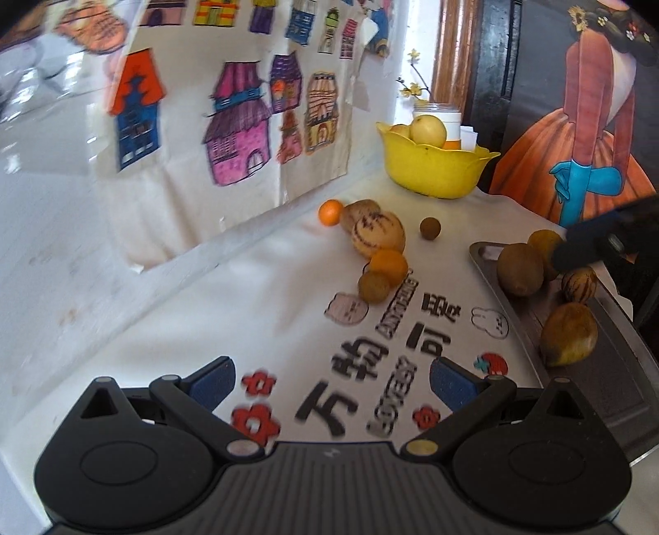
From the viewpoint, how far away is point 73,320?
0.510 feet

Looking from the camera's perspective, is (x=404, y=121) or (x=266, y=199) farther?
(x=404, y=121)

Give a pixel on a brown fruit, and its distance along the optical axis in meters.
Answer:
[372,287], 0.248 meters

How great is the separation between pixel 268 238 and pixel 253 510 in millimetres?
303

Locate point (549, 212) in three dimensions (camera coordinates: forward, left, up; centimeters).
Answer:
(70.2, -63.0, 21.3)

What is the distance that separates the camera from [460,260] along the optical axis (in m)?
0.33

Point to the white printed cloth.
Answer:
(205,329)

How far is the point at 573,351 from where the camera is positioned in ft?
0.59

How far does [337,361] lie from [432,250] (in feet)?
0.66

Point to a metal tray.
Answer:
(609, 390)

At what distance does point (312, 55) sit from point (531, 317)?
36.1cm

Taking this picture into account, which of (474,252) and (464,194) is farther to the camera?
(464,194)

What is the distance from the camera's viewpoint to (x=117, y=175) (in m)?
0.15

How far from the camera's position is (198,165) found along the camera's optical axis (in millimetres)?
212

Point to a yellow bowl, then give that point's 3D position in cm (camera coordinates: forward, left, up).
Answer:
(433, 168), at (42.3, -15.4, 17.8)

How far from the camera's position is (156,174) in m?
0.18

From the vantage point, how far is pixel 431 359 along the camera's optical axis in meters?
0.21

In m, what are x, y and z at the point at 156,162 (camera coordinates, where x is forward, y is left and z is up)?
(0.177, 0.124, 0.087)

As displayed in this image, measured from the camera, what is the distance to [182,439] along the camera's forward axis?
58mm

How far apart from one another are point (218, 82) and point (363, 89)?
0.985 feet

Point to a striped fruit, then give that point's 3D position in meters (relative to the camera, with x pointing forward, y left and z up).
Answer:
[579, 283], at (0.260, -0.278, 0.002)

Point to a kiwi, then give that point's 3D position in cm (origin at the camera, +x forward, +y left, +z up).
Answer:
(519, 268), at (26.4, -18.8, 1.8)

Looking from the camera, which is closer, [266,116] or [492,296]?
[266,116]
